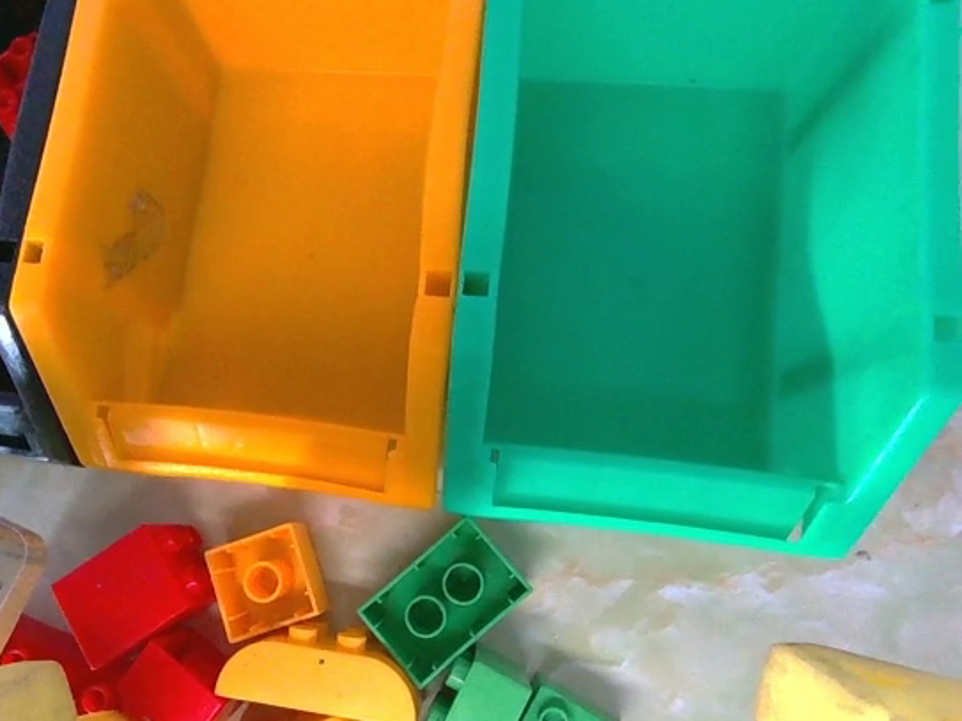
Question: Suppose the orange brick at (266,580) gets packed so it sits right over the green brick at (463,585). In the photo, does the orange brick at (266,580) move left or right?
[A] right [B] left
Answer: [A]

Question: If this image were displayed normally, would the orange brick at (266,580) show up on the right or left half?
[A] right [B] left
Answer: [B]

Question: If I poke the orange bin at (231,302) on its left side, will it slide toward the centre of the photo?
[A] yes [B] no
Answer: [A]

